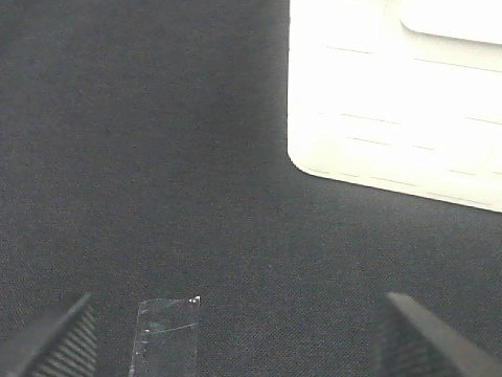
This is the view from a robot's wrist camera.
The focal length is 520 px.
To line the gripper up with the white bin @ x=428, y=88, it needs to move 13.1 centimeters to the right.
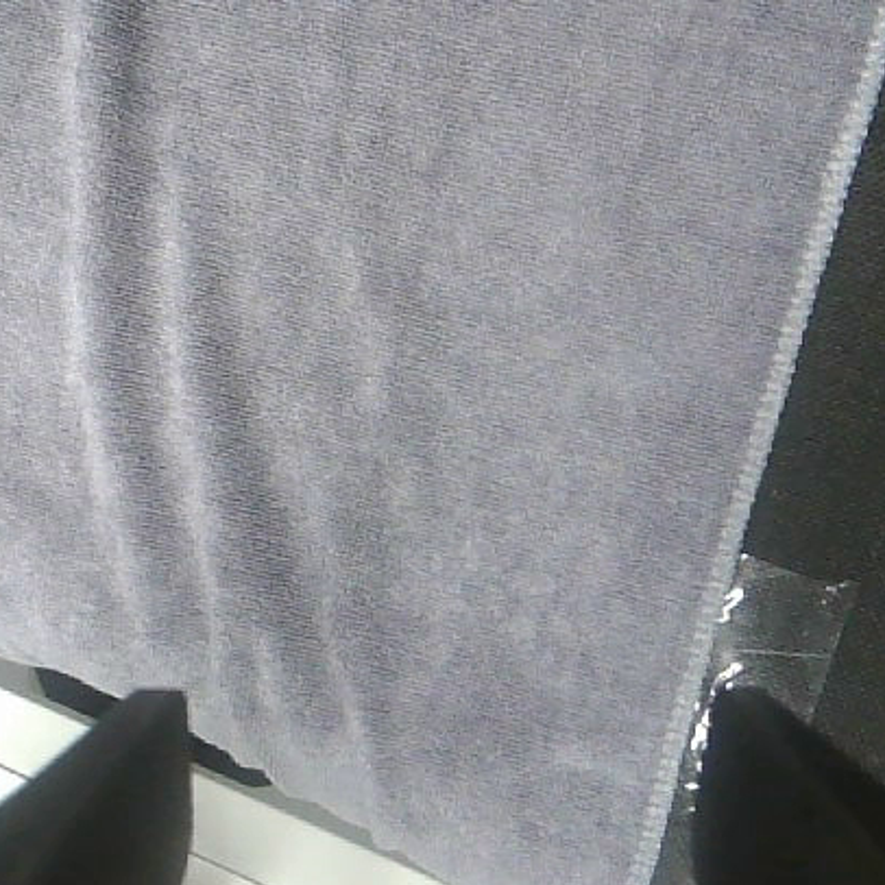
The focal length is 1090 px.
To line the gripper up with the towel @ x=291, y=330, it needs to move 3.6 centimeters to the left.
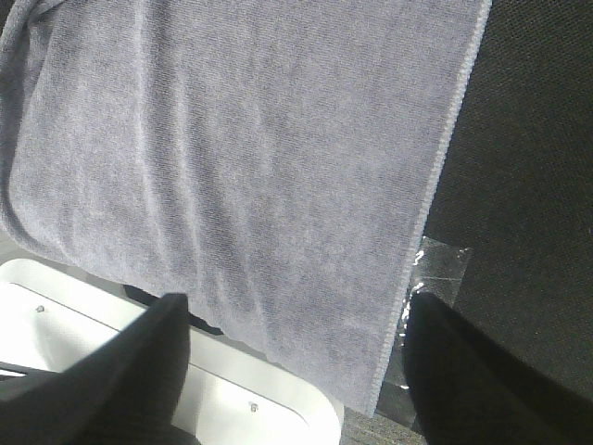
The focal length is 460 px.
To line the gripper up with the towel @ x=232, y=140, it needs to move 3.6 centimeters to the left.
